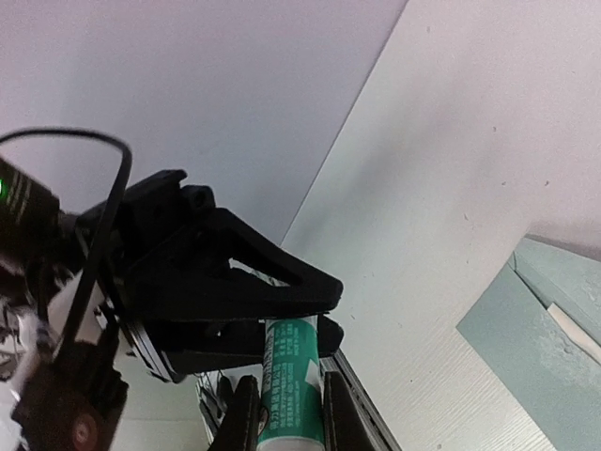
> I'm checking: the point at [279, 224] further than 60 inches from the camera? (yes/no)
no
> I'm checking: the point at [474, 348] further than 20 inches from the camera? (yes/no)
no
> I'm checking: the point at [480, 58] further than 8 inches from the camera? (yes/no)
yes
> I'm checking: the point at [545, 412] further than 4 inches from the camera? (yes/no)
yes
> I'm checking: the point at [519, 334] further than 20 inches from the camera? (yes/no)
no
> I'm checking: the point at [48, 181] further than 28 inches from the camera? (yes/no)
no
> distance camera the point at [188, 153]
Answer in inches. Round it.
It's 20 inches away.
